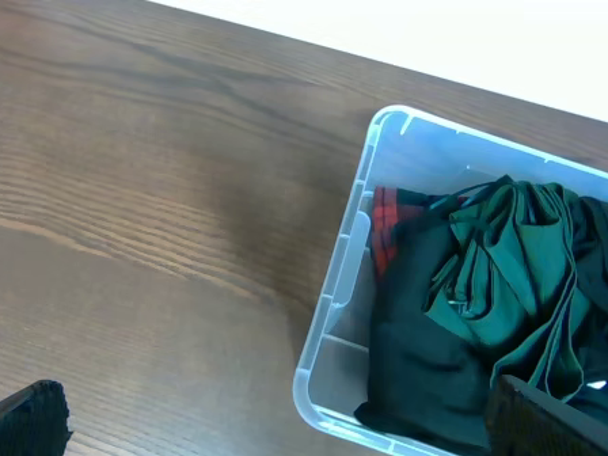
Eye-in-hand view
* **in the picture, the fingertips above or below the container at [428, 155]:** Below.
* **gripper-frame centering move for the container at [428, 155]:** 15.6 centimetres to the right / 3.7 centimetres down.
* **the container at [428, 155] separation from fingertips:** 38.2 centimetres.
